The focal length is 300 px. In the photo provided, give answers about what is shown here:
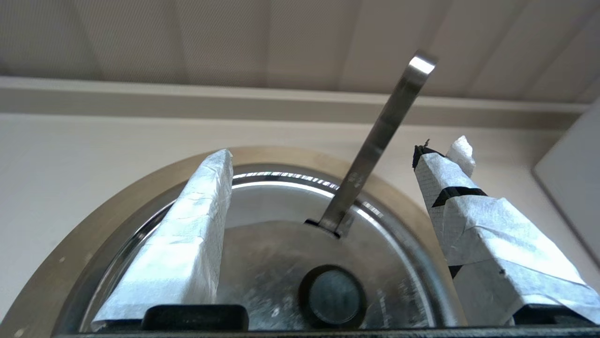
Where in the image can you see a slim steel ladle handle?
(382,136)

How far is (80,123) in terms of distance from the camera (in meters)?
0.279

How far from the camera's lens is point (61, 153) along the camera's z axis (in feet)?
0.840

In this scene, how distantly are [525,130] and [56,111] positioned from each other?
505mm

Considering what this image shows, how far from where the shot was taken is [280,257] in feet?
0.727

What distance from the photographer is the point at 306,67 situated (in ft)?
0.957

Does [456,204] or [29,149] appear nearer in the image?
[456,204]

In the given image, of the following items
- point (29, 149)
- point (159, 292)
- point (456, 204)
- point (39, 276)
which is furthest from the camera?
point (29, 149)

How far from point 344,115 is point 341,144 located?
3.1cm

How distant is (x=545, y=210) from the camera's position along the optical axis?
0.284 metres

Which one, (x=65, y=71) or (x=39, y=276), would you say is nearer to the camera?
(x=39, y=276)

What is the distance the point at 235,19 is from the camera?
0.813ft

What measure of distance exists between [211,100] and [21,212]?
16.8 cm

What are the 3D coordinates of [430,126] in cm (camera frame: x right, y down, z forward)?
(14.6, -5.0, 34.2)

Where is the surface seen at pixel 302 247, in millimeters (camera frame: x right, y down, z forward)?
(0, 59, 229)

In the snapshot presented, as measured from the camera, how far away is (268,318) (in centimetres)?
19.3

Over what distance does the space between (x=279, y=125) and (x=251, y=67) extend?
2.46 inches

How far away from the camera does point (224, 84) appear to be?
0.987 feet
